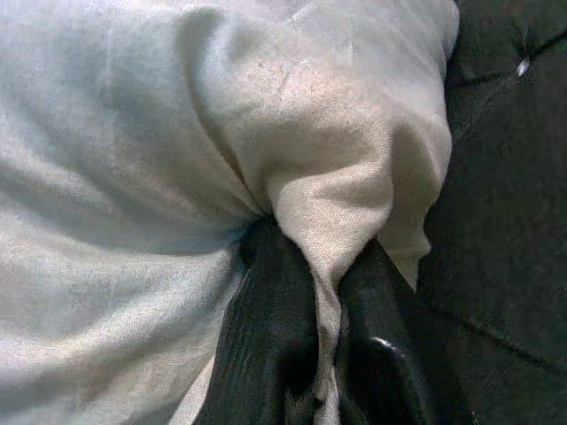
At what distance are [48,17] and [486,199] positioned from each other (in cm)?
27.0

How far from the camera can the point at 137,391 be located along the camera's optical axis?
7.4 cm

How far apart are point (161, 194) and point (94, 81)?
25mm

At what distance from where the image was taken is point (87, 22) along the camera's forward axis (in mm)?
64

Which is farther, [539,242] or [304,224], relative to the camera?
[539,242]

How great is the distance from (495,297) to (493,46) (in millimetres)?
256

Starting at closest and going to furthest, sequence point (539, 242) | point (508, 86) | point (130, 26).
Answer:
point (130, 26) → point (539, 242) → point (508, 86)

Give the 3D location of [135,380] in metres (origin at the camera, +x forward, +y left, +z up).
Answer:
(0.074, 0.030, -0.035)

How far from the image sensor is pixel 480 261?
238mm

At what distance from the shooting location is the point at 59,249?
0.077m

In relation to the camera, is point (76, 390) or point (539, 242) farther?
point (539, 242)

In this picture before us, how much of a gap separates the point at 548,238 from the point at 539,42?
0.184 m

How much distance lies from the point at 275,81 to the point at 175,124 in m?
0.020

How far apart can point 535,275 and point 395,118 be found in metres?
0.189

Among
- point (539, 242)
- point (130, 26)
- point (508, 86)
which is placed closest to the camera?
point (130, 26)

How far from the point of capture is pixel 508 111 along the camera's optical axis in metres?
0.285

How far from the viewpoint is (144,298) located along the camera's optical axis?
3.05 inches

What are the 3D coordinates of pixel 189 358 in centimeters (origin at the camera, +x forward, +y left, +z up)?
(7.8, 2.0, -3.2)

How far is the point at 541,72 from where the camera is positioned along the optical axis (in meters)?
0.275

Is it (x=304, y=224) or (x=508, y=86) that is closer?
(x=304, y=224)

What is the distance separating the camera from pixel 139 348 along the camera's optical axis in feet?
0.246

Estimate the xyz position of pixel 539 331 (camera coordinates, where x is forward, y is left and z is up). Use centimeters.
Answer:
(18.9, -13.3, -6.3)

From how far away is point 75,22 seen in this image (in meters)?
0.065
